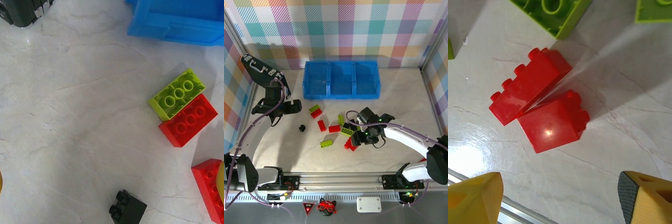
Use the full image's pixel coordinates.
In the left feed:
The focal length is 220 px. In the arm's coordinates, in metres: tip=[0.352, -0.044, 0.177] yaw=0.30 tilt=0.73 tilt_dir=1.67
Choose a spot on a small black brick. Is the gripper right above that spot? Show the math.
Small black brick: pixel (127, 210)
Where the gripper would land: (82, 159)
Error right in the image: about 0.042 m
Error up in the image: about -0.047 m
Image right, in the arm's axes = (cos(yaw), sin(yaw)) = (cos(0.30), sin(0.30)) = (0.955, 0.296)
Image up, in the arm's axes = (-sin(yaw), cos(yaw)) = (-0.296, 0.955)
Move = error right * image right + error up * image up = 0.042 * (0.955, 0.296) + (-0.047) * (-0.296, 0.955) = (0.054, -0.032) m
New position = tip + move = (0.352, -0.044) + (0.054, -0.032) = (0.406, -0.076) m
Length of the move = sqrt(0.054^2 + (-0.032)^2) = 0.063 m
Lined up (within 0.02 m)? 0.063 >= 0.02, so no
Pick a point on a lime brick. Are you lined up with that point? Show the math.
Lime brick: pixel (178, 94)
Where the gripper would land: (82, 159)
Error right in the image: about 0.112 m
Error up in the image: about 0.075 m
Image right, in the arm's axes = (cos(yaw), sin(yaw)) = (cos(0.30), sin(0.30)) = (0.955, 0.296)
Image up, in the arm's axes = (-sin(yaw), cos(yaw)) = (-0.296, 0.955)
Move = error right * image right + error up * image up = 0.112 * (0.955, 0.296) + 0.075 * (-0.296, 0.955) = (0.085, 0.105) m
New position = tip + move = (0.352, -0.044) + (0.085, 0.105) = (0.437, 0.061) m
Length of the move = sqrt(0.085^2 + 0.105^2) = 0.135 m
Lined up (within 0.02 m)? 0.135 >= 0.02, so no
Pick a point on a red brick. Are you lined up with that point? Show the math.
Red brick: pixel (206, 183)
Where the gripper would land: (82, 159)
Error right in the image: about 0.136 m
Error up in the image: about -0.026 m
Image right, in the arm's axes = (cos(yaw), sin(yaw)) = (cos(0.30), sin(0.30)) = (0.955, 0.296)
Image up, in the arm's axes = (-sin(yaw), cos(yaw)) = (-0.296, 0.955)
Move = error right * image right + error up * image up = 0.136 * (0.955, 0.296) + (-0.026) * (-0.296, 0.955) = (0.138, 0.015) m
New position = tip + move = (0.352, -0.044) + (0.138, 0.015) = (0.490, -0.029) m
Length of the move = sqrt(0.138^2 + 0.015^2) = 0.139 m
Lined up (within 0.02 m)? 0.139 >= 0.02, so no
